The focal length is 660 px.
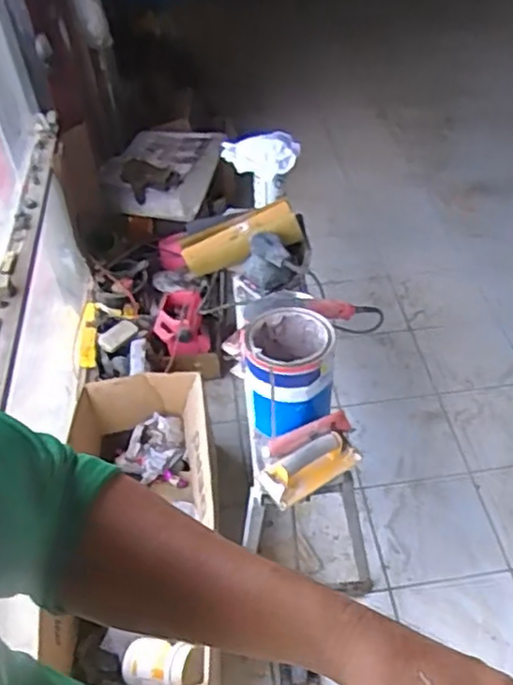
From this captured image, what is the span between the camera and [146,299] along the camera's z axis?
7.400 feet

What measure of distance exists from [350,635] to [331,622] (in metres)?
0.013

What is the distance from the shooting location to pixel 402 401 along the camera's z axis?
78.98 inches

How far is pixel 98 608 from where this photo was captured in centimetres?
41.0

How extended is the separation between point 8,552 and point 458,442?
1694mm

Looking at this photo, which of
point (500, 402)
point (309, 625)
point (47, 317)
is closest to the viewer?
point (309, 625)

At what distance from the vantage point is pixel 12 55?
6.891 ft

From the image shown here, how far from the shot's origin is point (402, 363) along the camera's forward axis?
2149 millimetres

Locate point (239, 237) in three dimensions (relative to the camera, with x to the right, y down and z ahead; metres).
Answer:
(-0.037, -0.247, 1.686)

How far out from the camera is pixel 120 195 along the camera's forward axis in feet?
8.055

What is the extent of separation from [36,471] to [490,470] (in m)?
1.618

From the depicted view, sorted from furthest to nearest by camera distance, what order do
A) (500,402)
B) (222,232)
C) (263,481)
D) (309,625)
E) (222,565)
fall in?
(500,402)
(222,232)
(263,481)
(222,565)
(309,625)

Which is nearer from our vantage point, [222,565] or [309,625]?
[309,625]

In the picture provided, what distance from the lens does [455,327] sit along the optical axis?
2.283 m

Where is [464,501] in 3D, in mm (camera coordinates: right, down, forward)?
(561, 433, 1717)

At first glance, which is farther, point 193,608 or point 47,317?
point 47,317

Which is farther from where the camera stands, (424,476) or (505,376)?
(505,376)

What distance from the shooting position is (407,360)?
2.157m

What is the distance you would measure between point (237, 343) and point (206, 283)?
0.783m

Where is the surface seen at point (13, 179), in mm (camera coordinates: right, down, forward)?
(-643, -420, 1881)

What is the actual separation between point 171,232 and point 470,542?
4.799 ft

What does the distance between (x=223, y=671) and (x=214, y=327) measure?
1104mm

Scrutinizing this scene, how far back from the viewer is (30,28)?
213.9cm
